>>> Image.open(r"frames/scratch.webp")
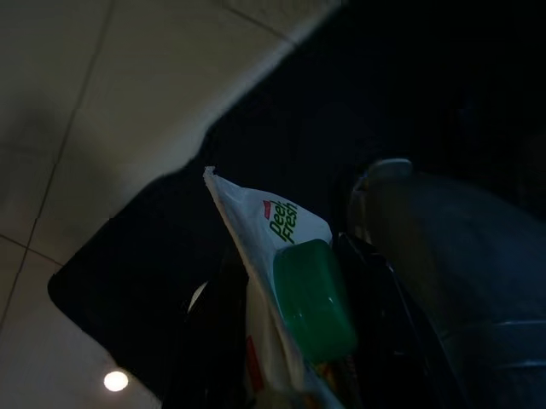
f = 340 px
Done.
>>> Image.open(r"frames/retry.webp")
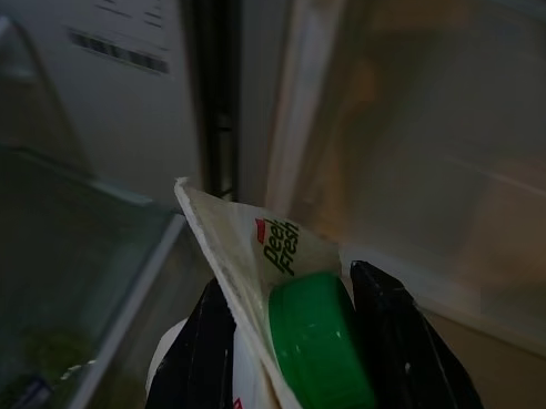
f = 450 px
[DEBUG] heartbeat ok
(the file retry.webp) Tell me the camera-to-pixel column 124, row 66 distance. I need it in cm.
It's about 35.3 centimetres away.
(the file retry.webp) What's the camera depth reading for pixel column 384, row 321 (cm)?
It's 7.5 centimetres away.
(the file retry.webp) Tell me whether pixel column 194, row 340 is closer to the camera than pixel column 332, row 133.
yes
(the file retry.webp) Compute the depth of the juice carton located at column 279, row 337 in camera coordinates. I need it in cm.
It's 7.2 centimetres away.
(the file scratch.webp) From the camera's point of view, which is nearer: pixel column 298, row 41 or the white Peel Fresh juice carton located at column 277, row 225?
The white Peel Fresh juice carton located at column 277, row 225.
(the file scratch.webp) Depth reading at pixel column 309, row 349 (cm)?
7.1 centimetres, roughly.
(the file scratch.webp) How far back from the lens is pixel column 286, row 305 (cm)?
Roughly 7.3 centimetres from the viewpoint.
